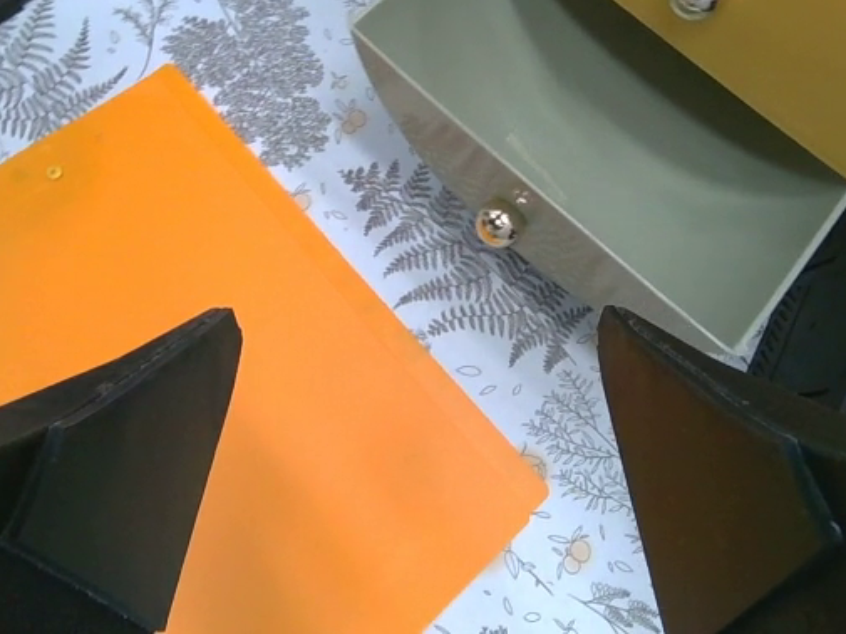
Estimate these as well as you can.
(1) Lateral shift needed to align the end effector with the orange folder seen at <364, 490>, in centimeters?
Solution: left 2.7
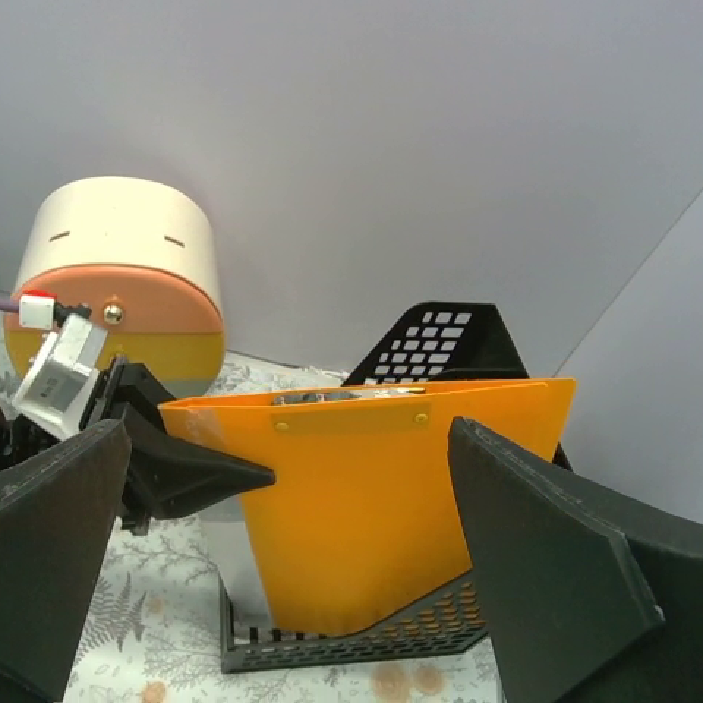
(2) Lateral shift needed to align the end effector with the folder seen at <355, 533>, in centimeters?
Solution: right 4.8
